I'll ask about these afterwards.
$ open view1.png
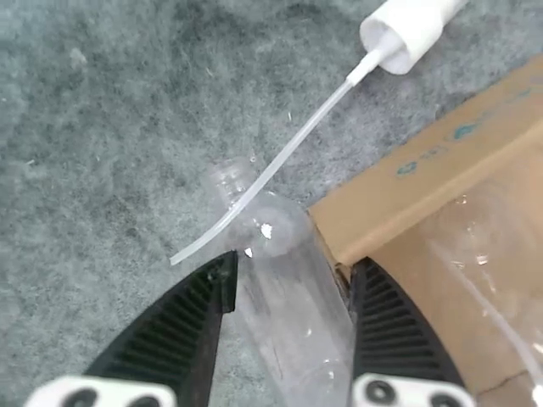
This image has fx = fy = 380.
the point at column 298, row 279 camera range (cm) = 18.0
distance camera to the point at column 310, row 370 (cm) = 19.4
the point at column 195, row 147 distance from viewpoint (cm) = 15.9
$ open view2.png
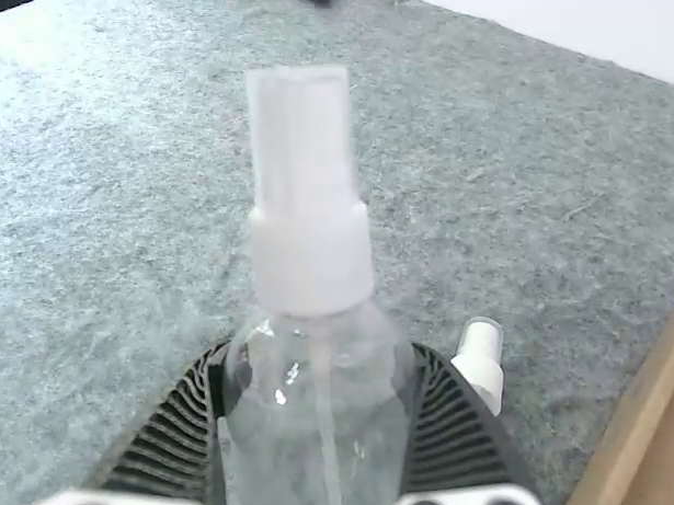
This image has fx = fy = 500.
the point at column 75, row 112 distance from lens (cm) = 36.6
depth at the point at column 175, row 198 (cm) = 30.3
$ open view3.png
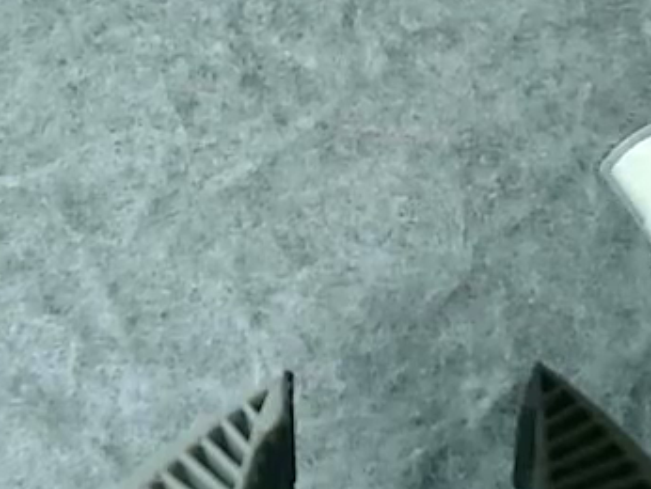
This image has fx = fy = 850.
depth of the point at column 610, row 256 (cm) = 17.1
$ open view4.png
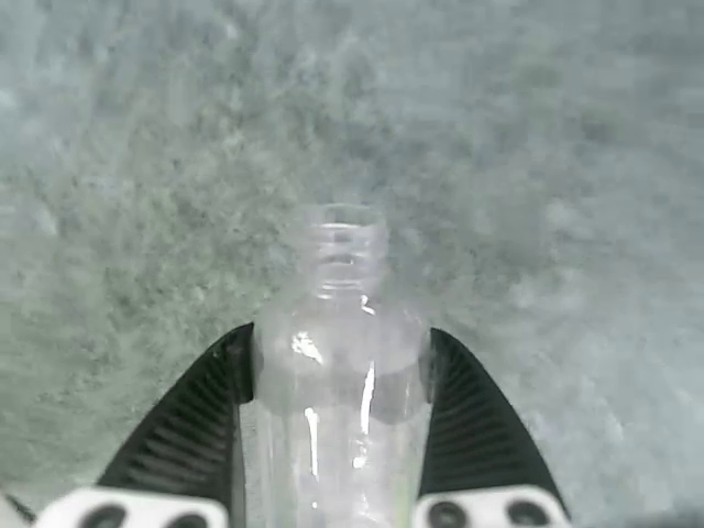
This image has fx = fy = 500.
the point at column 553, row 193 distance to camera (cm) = 13.0
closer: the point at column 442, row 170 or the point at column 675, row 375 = point at column 442, row 170
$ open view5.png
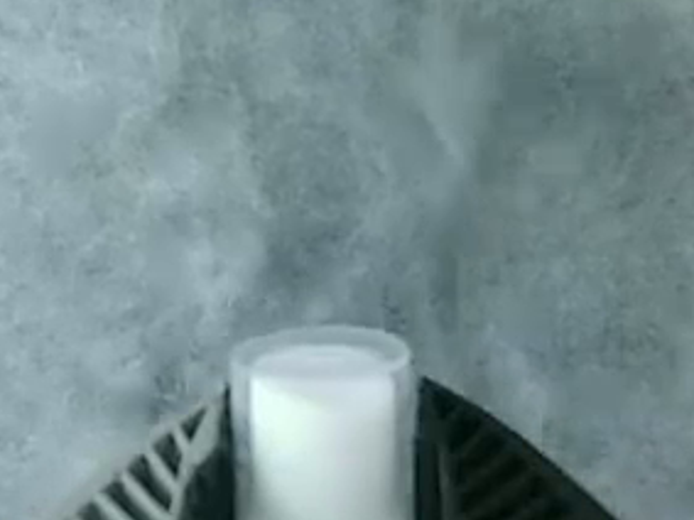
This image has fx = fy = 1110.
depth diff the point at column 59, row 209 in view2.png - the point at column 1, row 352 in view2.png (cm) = 6.0
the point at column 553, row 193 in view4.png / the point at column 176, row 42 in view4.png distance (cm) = 9.8
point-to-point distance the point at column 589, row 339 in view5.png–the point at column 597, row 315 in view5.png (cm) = 0.4
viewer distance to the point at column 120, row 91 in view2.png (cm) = 38.1
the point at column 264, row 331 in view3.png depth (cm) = 17.5
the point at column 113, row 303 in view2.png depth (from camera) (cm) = 26.0
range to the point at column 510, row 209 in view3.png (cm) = 17.6
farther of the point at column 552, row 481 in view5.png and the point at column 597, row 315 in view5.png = point at column 597, row 315 in view5.png
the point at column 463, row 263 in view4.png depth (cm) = 13.8
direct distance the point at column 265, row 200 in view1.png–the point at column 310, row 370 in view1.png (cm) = 9.1
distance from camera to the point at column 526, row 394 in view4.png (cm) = 15.8
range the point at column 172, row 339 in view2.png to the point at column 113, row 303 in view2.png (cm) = 4.2
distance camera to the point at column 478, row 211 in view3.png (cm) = 17.7
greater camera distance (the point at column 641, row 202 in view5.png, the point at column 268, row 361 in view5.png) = point at column 641, row 202 in view5.png
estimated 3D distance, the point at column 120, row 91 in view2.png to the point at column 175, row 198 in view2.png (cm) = 13.8
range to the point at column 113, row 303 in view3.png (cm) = 18.0
